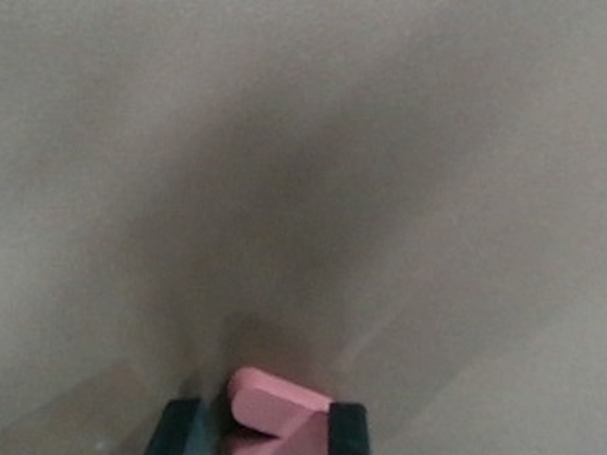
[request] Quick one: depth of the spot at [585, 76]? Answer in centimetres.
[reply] It's roughly 15.4 cm from the lens.
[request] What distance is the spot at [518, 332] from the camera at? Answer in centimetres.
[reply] 16.9 cm or so.
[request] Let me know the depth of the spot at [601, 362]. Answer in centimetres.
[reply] I'd say 17.4 cm.
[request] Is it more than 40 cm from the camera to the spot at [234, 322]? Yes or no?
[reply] No
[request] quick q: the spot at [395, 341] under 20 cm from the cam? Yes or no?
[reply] Yes
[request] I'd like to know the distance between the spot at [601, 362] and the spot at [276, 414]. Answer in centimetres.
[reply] The distance is about 7.1 cm.
